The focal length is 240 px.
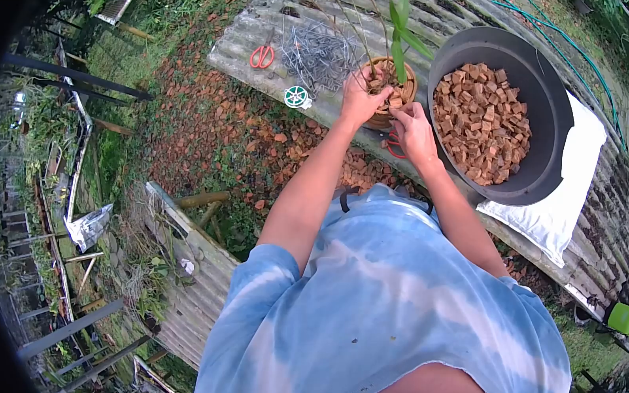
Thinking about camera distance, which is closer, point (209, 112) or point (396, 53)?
point (396, 53)

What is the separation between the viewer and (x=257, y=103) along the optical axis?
4.771 ft

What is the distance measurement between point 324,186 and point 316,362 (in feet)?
0.974

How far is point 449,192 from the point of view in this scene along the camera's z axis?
1.335ft

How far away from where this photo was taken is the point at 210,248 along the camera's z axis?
964 millimetres

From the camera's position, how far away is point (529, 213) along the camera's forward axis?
1.843ft

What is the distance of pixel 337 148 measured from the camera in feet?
1.471

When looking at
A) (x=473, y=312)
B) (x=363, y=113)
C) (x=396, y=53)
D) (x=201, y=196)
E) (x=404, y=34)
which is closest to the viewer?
(x=473, y=312)

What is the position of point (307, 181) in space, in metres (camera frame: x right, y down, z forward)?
(-0.012, -0.024, 0.402)

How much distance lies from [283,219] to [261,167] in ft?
3.902

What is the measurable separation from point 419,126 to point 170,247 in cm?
105.9

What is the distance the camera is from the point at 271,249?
12.43 inches

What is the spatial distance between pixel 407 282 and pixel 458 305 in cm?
6.5

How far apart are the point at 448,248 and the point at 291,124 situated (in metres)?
1.296

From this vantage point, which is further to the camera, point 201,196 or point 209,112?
point 209,112

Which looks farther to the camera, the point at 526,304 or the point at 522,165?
the point at 522,165

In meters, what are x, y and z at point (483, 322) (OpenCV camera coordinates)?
(0.158, 0.127, 0.170)

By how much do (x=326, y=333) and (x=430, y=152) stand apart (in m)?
0.396

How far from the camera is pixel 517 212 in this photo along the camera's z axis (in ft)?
1.940

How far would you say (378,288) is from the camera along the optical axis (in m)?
0.230

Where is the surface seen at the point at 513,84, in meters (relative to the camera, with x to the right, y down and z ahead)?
(0.608, -0.359, 0.510)

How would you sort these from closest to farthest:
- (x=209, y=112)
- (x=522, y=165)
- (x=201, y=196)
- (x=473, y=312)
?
(x=473, y=312)
(x=522, y=165)
(x=201, y=196)
(x=209, y=112)

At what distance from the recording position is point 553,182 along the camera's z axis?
402mm
